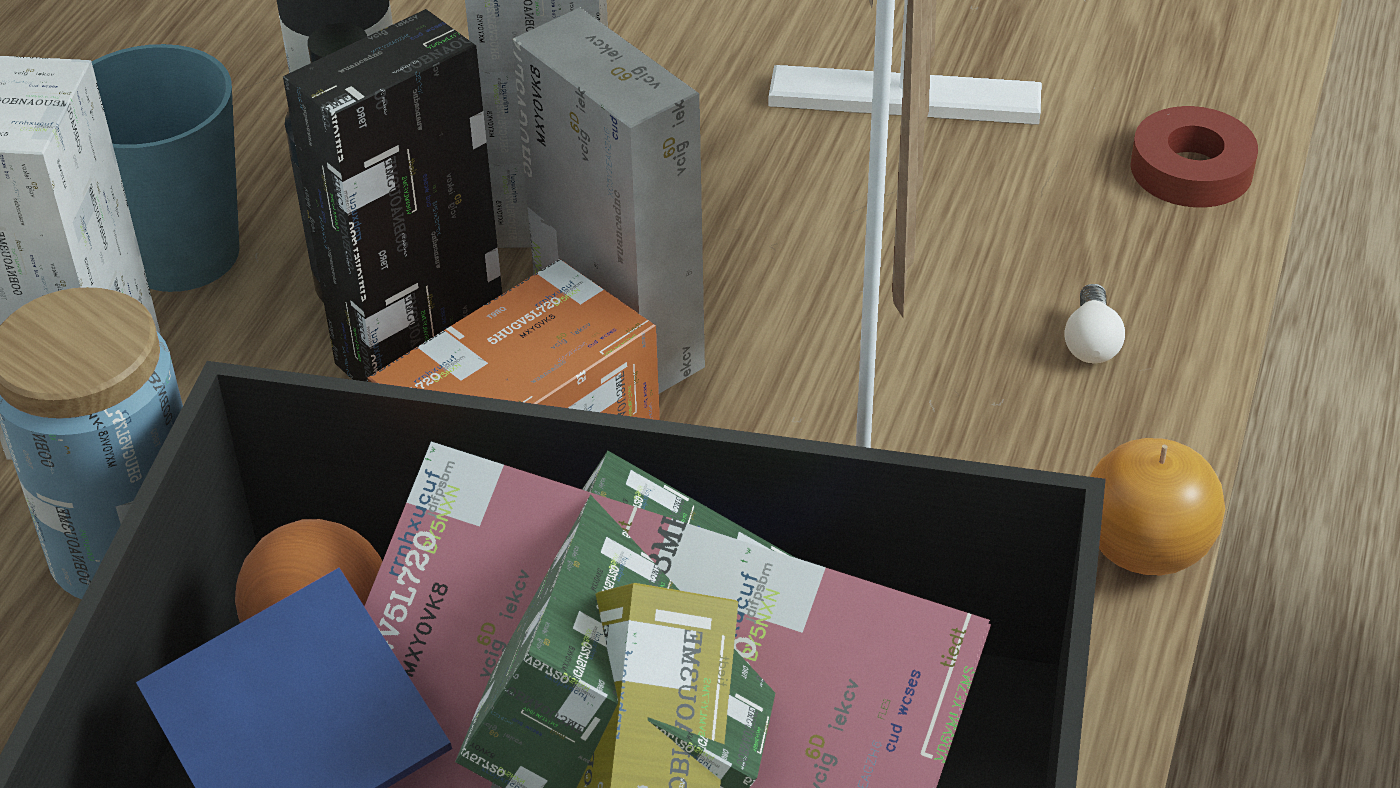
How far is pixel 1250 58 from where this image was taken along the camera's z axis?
4.399 feet

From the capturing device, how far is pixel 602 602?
84.3cm

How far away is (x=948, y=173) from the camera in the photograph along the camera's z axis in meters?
1.265

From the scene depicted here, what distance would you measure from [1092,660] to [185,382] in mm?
488

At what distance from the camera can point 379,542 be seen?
1.040 metres

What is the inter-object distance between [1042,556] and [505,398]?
0.259 m

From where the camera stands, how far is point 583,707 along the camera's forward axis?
81.3cm

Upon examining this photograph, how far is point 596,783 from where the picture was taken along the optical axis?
81.4 centimetres

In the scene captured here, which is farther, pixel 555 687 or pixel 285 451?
pixel 285 451

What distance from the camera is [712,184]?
1.262 meters

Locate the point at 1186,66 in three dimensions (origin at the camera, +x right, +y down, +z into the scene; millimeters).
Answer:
(296, -199, 1336)

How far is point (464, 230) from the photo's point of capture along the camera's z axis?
110.8 cm

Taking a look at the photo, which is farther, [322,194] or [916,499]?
[322,194]

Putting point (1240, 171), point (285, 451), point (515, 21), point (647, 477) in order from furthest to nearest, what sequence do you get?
point (1240, 171) → point (515, 21) → point (285, 451) → point (647, 477)

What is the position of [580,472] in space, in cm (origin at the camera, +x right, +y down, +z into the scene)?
(-5.3, 3.5, 97.8)

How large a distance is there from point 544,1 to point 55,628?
15.31 inches

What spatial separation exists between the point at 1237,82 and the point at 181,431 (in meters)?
0.692
